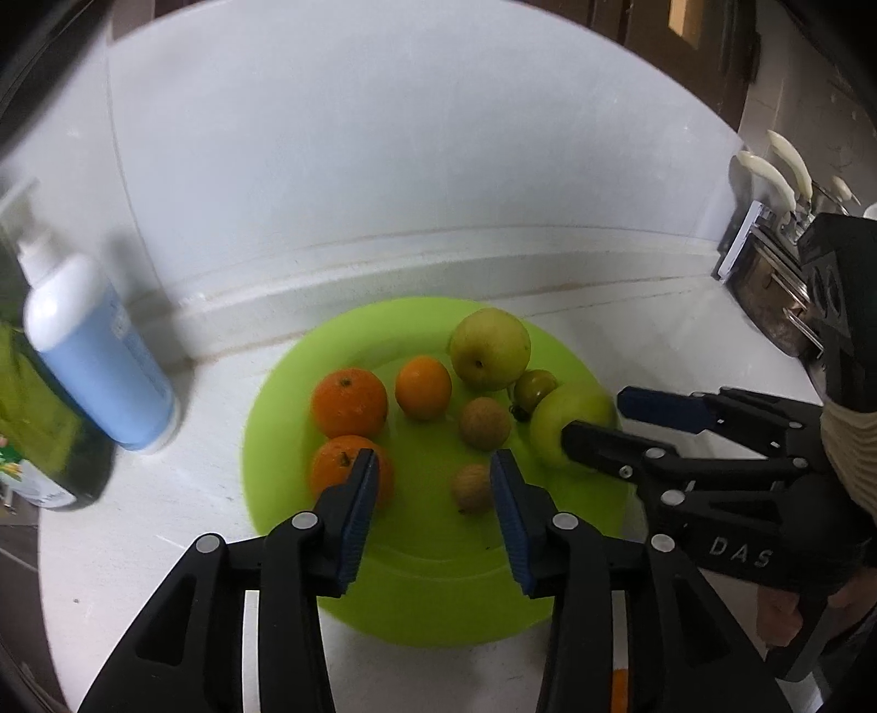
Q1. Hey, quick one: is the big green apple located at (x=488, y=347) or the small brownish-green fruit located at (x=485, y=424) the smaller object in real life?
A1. the small brownish-green fruit

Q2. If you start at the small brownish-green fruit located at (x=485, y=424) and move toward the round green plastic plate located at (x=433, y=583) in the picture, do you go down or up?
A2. down

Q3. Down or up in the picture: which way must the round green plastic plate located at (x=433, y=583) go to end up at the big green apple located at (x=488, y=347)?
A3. up

